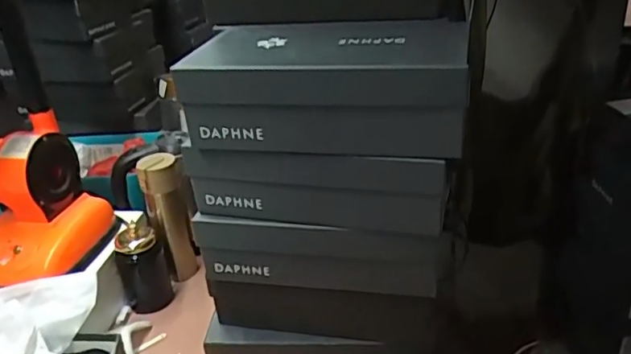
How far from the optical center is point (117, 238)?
90.7cm

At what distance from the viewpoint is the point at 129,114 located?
3.982ft

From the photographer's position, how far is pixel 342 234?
628mm

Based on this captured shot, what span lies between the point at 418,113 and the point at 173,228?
0.58 metres

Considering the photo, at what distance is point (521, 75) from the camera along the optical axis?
1.14 meters

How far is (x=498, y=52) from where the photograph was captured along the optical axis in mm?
1063

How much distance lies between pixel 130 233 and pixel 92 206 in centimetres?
10.1

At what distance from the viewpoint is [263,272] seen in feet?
2.26

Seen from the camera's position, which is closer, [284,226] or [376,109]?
[376,109]

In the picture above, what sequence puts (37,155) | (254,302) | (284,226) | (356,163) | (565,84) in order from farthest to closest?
(565,84) > (37,155) > (254,302) > (284,226) > (356,163)

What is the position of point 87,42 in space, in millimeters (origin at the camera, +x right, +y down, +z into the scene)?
(-455, -269, 1110)

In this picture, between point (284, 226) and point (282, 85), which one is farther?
point (284, 226)

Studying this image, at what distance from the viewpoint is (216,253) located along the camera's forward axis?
2.249 ft

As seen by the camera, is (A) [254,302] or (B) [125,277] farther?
(B) [125,277]

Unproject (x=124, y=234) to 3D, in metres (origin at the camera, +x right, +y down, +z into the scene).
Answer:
(-0.312, 0.094, 0.908)

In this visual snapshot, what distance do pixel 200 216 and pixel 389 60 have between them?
300mm

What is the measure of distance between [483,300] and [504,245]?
131mm

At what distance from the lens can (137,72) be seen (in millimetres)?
1233

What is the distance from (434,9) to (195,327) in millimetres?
628

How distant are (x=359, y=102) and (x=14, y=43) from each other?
1.921 ft

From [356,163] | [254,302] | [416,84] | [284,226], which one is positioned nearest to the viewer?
[416,84]

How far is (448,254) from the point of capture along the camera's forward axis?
1.12 metres

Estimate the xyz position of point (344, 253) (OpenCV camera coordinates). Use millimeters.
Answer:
(34, 89, 643)
